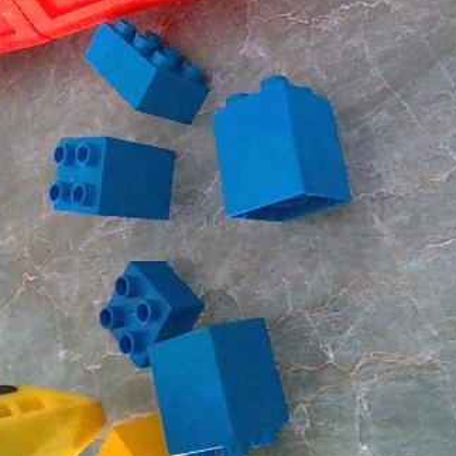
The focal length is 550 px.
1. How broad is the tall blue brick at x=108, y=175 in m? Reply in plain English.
Around 0.031 m, I'd say.
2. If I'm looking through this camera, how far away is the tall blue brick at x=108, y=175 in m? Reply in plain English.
It's roughly 0.220 m from the lens.
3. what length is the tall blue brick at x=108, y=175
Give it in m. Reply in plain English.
Roughly 0.048 m at its longest.
